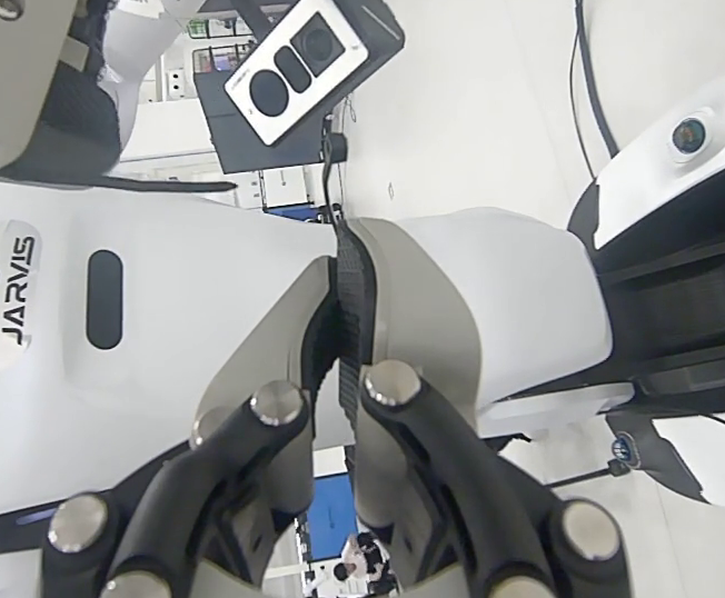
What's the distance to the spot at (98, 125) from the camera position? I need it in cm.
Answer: approximately 11.3 cm
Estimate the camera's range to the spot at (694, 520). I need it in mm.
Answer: approximately 1274 mm
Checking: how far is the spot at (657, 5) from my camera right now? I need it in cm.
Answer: approximately 118.0 cm
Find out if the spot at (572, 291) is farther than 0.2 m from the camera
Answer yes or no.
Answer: yes
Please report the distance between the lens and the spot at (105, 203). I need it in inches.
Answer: approximately 15.0 in
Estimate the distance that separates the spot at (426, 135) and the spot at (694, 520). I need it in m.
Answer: approximately 1.994 m
